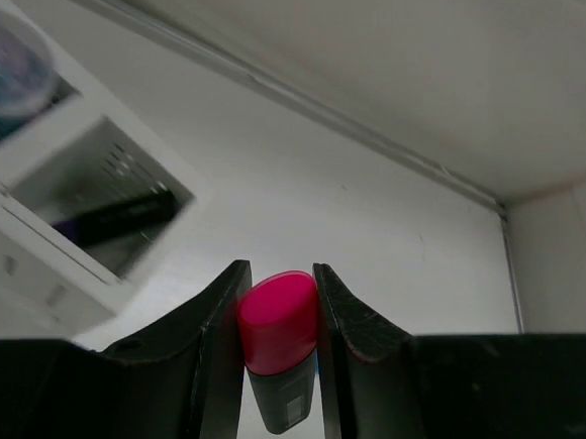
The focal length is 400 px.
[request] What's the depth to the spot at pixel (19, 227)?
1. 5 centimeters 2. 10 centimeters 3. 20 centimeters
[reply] 3
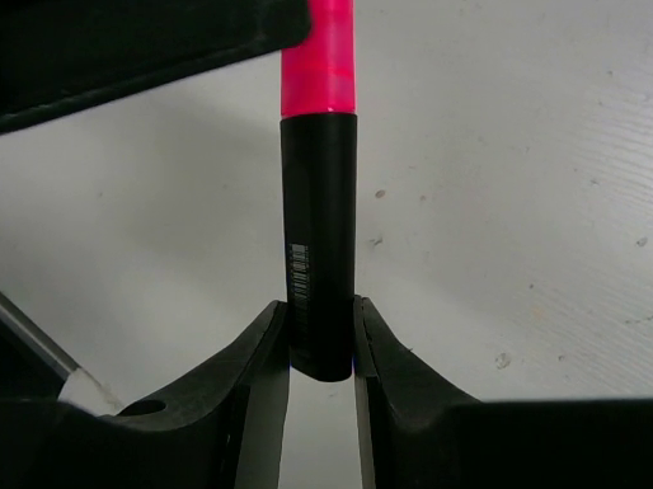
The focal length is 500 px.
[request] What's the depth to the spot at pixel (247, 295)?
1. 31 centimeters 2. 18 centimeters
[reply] 1
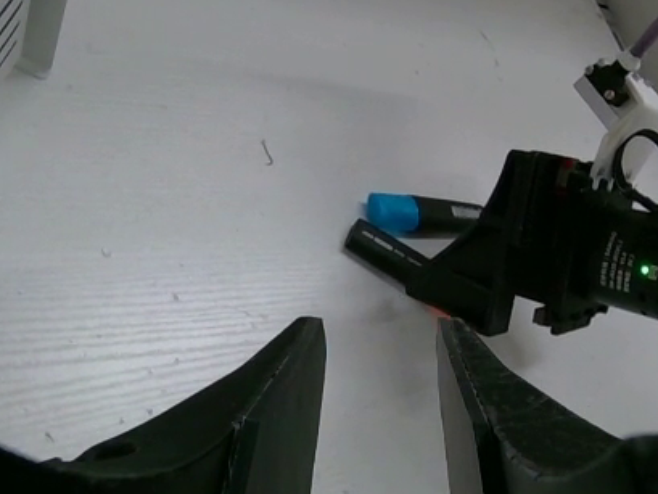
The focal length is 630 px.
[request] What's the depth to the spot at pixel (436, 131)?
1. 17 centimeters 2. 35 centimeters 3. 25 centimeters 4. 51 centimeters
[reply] 4
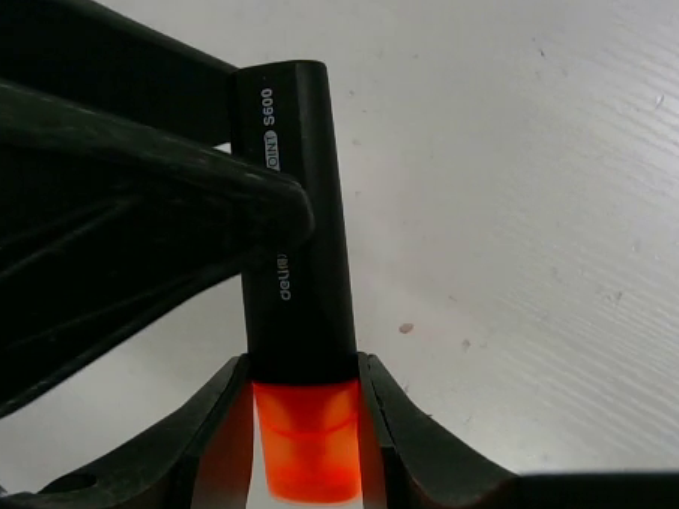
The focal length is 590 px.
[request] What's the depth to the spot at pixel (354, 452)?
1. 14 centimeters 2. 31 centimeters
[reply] 1
